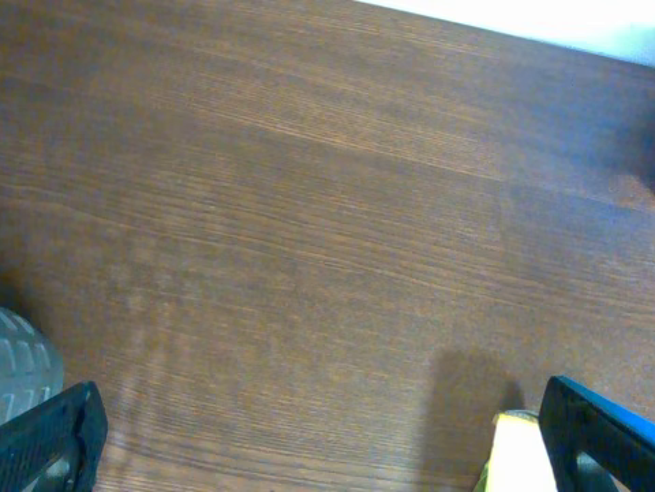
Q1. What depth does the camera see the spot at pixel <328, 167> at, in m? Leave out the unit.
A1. 0.379

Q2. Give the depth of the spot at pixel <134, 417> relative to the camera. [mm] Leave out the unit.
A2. 321

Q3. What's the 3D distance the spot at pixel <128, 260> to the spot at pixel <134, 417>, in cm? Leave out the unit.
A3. 11.8

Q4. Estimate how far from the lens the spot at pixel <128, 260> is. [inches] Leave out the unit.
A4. 13.7

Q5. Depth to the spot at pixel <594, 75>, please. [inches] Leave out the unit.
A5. 16.6

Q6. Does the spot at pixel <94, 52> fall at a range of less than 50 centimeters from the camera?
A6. Yep.

